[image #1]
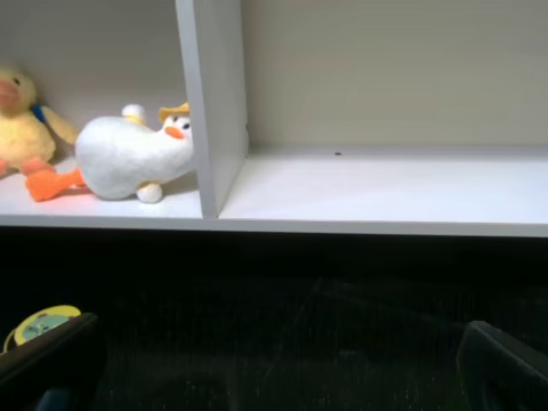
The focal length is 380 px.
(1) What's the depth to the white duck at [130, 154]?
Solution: 33.7 centimetres.
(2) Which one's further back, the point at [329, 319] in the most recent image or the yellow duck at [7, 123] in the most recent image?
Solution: The yellow duck at [7, 123] in the most recent image.
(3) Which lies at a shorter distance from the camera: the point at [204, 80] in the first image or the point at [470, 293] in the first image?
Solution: The point at [204, 80] in the first image.
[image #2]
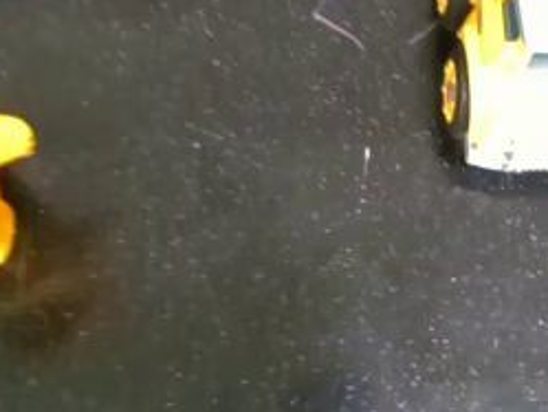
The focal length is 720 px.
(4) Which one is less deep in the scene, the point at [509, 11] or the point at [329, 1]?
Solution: The point at [509, 11].
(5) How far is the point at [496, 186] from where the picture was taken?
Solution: 25.9 centimetres.
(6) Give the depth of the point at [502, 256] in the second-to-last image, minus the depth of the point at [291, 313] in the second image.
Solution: 15.0 centimetres.
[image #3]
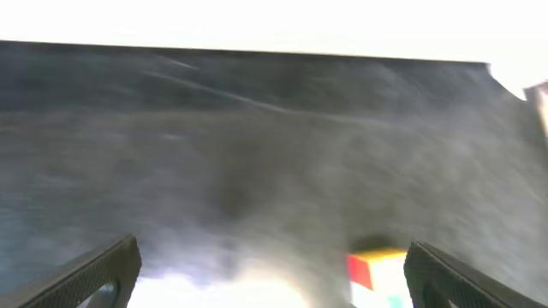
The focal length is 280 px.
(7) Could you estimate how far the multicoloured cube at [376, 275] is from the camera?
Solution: 24.5 centimetres.
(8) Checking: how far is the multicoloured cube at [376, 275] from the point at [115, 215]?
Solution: 24.4 centimetres.
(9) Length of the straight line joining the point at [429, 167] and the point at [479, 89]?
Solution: 14.4 centimetres.
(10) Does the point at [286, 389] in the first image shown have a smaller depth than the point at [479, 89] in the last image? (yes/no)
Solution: Yes.
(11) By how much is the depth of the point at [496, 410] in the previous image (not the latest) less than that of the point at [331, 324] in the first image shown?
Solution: 8.6 centimetres.
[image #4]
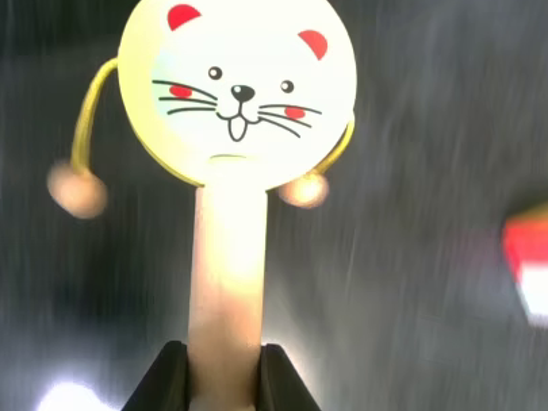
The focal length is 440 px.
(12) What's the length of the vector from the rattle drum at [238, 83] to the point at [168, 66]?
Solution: 1.4 centimetres.
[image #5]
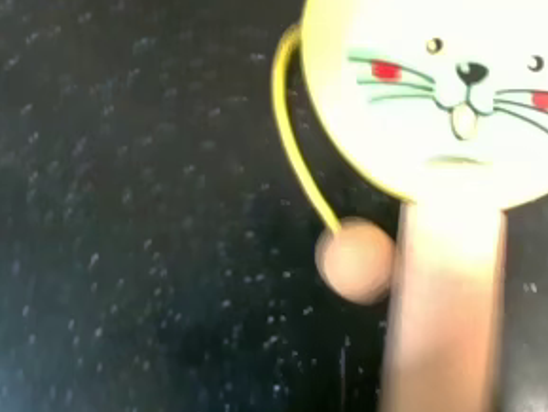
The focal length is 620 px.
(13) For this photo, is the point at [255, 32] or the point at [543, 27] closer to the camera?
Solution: The point at [543, 27].
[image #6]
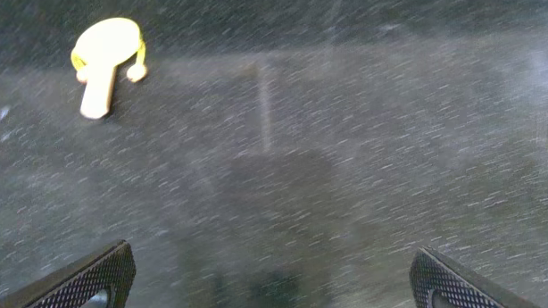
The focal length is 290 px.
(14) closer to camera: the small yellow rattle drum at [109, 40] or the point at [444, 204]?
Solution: The point at [444, 204].
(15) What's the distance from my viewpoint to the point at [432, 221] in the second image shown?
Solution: 25.7 centimetres.
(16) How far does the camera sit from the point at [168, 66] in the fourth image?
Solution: 8.3 centimetres.
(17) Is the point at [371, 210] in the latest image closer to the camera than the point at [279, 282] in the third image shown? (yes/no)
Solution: Yes.
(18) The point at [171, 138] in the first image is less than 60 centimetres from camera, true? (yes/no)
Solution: Yes.
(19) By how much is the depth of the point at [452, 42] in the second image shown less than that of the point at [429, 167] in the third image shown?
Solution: 5.3 centimetres.
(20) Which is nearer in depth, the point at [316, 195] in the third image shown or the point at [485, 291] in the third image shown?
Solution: The point at [485, 291] in the third image shown.
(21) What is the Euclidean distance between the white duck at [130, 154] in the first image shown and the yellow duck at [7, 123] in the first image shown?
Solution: 17.8 centimetres.
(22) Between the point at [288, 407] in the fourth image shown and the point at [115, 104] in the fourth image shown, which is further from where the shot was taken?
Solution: The point at [115, 104] in the fourth image shown.
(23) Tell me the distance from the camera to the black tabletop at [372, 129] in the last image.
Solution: 22.4 centimetres.
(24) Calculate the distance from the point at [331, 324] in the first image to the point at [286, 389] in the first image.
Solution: 7.5 centimetres.
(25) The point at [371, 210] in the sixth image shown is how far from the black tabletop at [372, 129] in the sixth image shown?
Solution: 6.4 centimetres.
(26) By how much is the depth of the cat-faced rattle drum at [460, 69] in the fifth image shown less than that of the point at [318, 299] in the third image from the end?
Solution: 14.4 centimetres.
